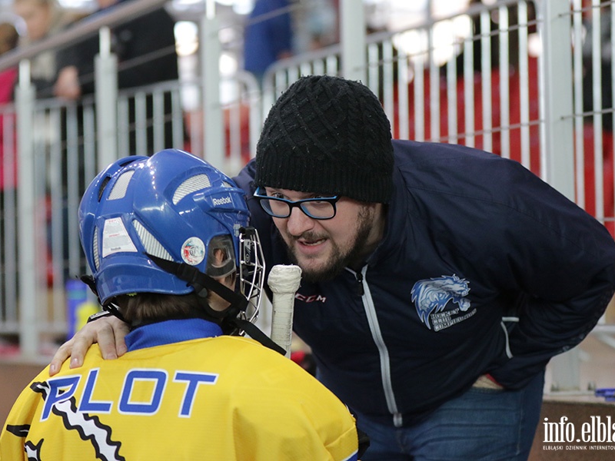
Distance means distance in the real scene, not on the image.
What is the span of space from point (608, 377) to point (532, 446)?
138 centimetres

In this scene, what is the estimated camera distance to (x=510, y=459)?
5.10 metres

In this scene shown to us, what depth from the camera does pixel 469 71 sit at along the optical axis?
23.6ft

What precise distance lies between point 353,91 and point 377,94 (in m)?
3.10

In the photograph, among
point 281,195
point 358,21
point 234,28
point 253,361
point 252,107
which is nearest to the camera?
point 253,361

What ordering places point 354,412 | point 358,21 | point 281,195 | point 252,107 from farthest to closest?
point 252,107 → point 358,21 → point 354,412 → point 281,195

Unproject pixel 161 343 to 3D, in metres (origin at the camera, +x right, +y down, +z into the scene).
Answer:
(-0.30, 0.23, 3.72)

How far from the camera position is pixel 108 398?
366 centimetres

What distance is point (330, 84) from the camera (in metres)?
4.49

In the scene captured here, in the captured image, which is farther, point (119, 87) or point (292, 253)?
point (119, 87)

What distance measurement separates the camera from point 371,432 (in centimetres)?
533

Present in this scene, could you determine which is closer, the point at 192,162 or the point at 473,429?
the point at 192,162

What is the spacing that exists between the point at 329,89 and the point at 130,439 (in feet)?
4.12

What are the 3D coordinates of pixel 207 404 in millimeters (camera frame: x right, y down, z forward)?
(-191, 334, 3465)

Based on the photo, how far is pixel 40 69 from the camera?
12.2m

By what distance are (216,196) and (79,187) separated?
6.48 metres

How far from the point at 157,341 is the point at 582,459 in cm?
229

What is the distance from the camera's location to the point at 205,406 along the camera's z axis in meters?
3.47

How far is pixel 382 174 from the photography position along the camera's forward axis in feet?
14.9

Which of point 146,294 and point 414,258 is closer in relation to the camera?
point 146,294

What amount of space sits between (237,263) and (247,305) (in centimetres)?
9

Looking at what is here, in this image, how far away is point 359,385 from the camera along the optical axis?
5175mm

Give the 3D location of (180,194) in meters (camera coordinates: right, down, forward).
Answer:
(-0.27, -0.08, 3.86)
